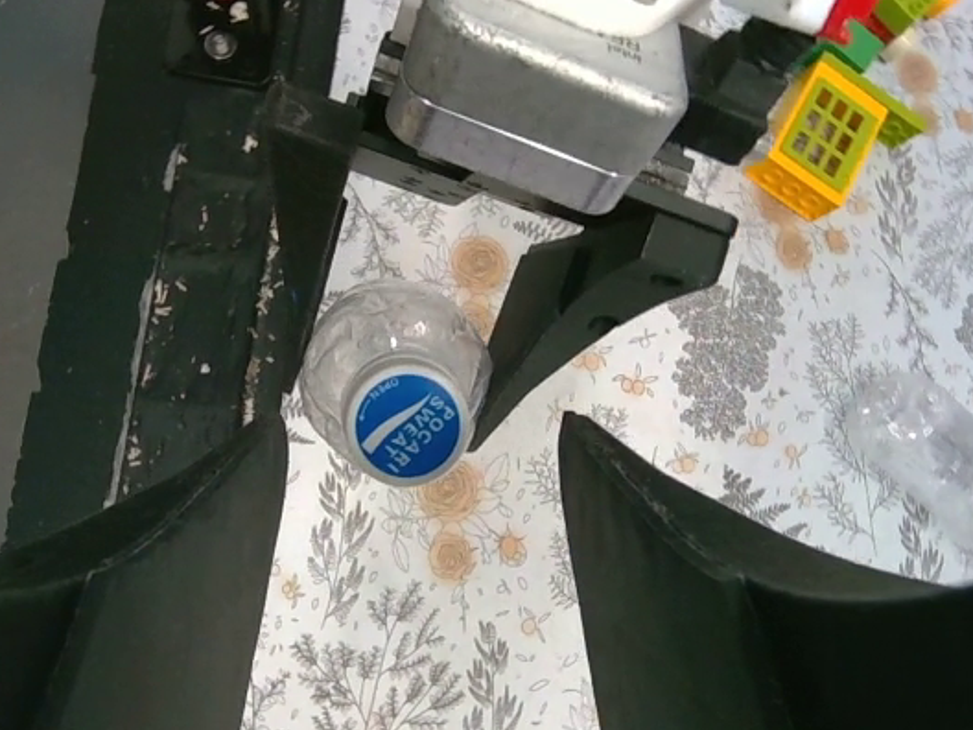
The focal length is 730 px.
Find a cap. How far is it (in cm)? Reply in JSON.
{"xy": [406, 419], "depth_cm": 16.8}
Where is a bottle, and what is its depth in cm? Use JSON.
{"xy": [911, 428], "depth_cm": 51.6}
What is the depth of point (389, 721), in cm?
42.0
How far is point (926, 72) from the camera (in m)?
0.585
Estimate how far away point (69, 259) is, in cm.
43.6
